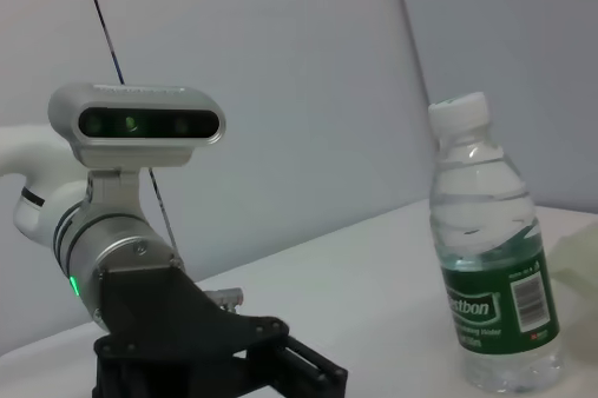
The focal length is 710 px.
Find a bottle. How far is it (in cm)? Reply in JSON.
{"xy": [484, 221], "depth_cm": 40.7}
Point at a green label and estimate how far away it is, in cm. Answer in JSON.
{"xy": [501, 307], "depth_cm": 41.1}
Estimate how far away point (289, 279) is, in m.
0.76
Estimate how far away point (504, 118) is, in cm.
77.2
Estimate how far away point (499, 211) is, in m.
0.41
